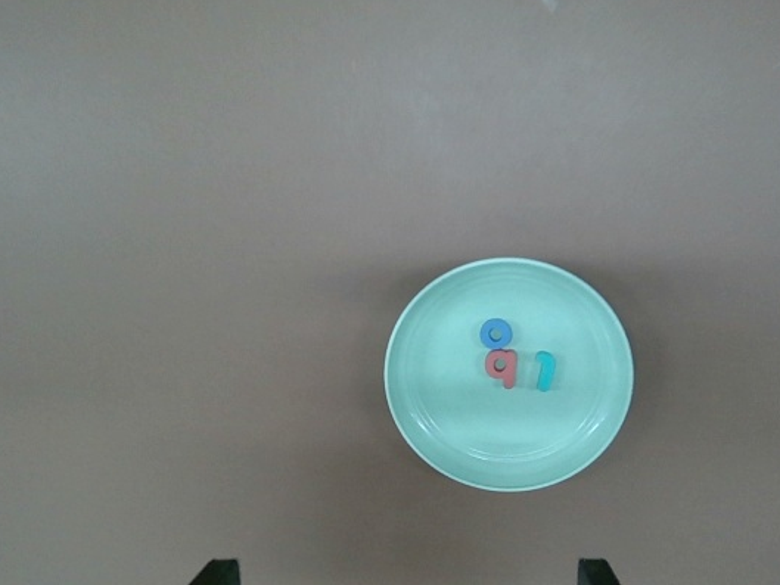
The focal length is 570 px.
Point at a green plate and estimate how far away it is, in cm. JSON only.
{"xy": [493, 436], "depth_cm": 48.9}
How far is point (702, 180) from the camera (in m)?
0.42
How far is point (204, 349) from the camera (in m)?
0.50
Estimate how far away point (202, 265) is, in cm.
47.9
